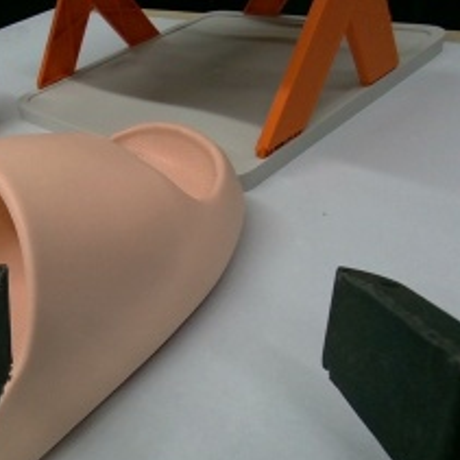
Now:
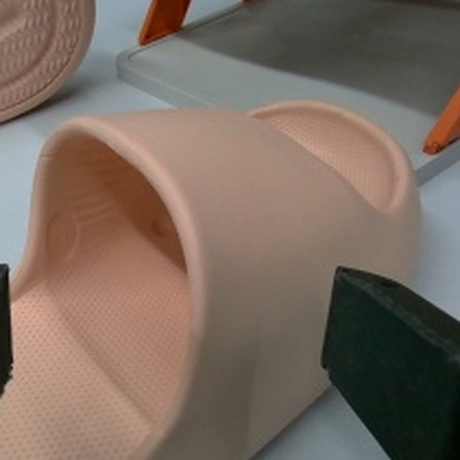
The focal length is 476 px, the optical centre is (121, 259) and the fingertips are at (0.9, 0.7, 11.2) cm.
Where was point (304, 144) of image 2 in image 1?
[146, 155]
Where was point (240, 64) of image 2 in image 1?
[124, 99]
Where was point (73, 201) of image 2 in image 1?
out of view
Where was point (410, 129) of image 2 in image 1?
[250, 140]
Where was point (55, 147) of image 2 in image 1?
out of view
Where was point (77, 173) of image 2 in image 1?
out of view
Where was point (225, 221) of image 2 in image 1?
[53, 216]
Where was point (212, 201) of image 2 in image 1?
[43, 202]
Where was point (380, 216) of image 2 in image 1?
[197, 205]
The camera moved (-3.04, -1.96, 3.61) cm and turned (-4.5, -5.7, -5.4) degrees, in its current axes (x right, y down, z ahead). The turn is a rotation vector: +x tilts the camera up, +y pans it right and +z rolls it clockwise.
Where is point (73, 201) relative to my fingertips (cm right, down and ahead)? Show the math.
Match in image 1: out of view, so can't triangulate
Depth ≈ 17.1 cm
Right of the camera = (x − centre x) × depth ÷ focal length = (73 − 121) × 17.1 ÷ 476 = -1.7 cm
Down from the camera = (y − centre y) × depth ÷ focal length = (201 − 259) × 17.1 ÷ 476 = -2.1 cm
From the fingertips = (right, down, depth) − fingertips = (-1.7, -2.1, 17.1) − (0.9, 0.7, 11.2) = (-2.6, -2.8, 5.9) cm
Is that point where the fingertips would close? no
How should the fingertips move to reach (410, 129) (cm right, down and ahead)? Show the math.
Match in image 1: (250, 140)
Lens distortion: small
Without the rotation = (250, 140) rotated by (4.5, 5.7, 5.4) degrees = (319, 110)
Disparity in x = 319 − 410 = -91 px
Pixels from centre = 319 − 121 = 198 px
Depth = (focal length × move right − pixels from centre × move ahead) ÷ disparity = (476 × (-3.04) − 198 × 3.61) ÷ (-91) = (-1447.04 − 714.78) ÷ (-91) = -2161.82 ÷ (-91) = 23.8 cm
Right of the camera ≈ 14.7 cm
Down from the camera ≈ -6.5 cm
From the fingertips = (right, down, depth) − fingertips = (14.7, -6.5, 23.8) − (0.9, 0.7, 11.2) = (13.8, -7.2, 12.6) cm
Is that point where the fingertips would close? no
